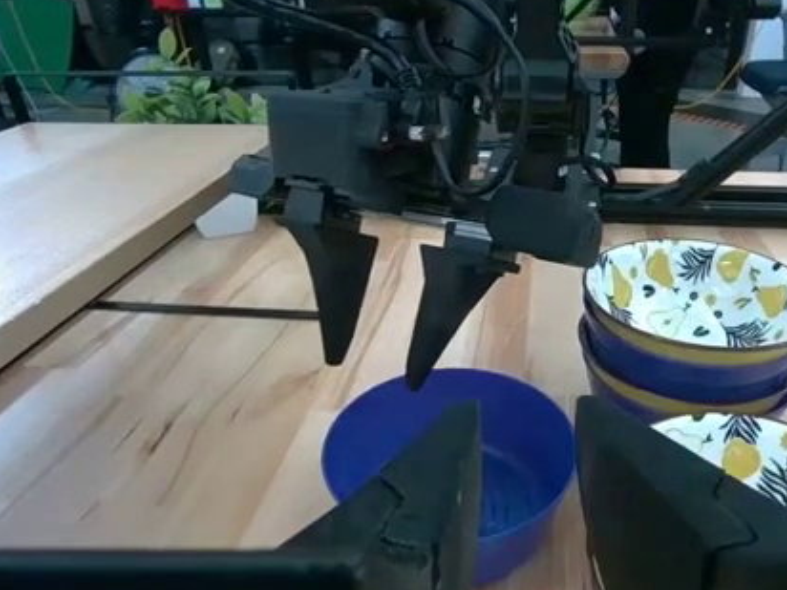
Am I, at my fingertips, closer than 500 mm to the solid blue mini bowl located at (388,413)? yes
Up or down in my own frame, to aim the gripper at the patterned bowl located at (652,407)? down
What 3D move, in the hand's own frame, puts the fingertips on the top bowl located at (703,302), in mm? 127 right, then 62 down, then 260 forward
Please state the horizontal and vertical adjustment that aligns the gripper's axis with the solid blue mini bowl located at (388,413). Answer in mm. 57 left, then 100 down
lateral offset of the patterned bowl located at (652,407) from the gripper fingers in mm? 79 right
